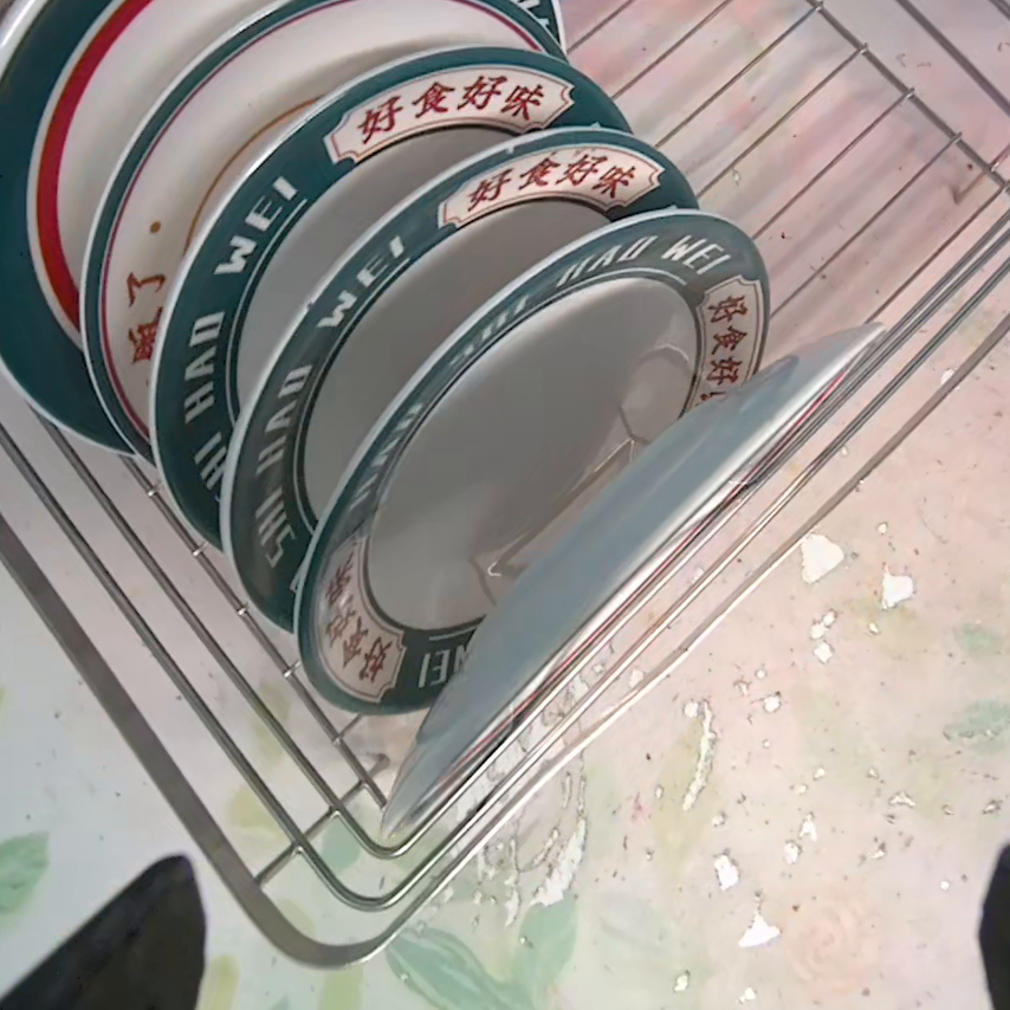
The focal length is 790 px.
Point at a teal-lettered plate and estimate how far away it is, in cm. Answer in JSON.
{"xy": [622, 332], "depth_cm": 23.9}
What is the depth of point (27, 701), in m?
0.327
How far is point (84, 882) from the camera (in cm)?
31.3
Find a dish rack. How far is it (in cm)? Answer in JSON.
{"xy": [921, 125], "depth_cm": 39.9}
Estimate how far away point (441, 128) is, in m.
0.221
